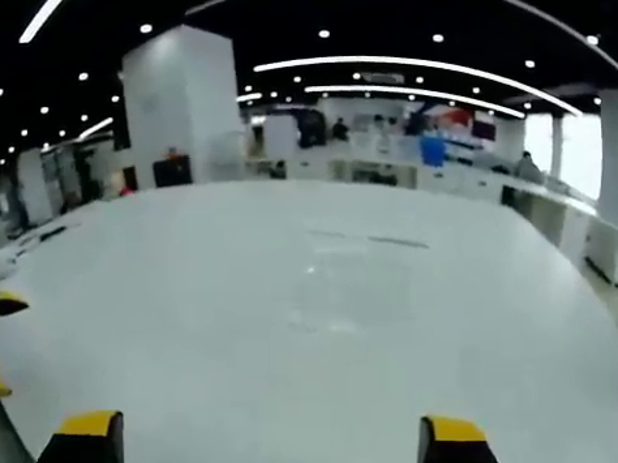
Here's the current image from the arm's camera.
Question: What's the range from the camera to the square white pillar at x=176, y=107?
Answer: I'd estimate 235.5 cm.

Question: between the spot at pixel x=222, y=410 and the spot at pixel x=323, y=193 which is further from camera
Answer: The spot at pixel x=323, y=193 lies farther out.

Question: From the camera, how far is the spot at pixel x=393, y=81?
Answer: It's 452.1 cm away.

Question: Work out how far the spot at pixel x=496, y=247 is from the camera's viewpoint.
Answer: About 52.6 cm from the camera.

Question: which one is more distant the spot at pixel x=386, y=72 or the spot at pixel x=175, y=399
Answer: That would be the spot at pixel x=386, y=72.

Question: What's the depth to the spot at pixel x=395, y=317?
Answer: 30.6 cm or so.

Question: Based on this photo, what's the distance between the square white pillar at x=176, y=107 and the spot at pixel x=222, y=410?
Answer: 286.8 cm

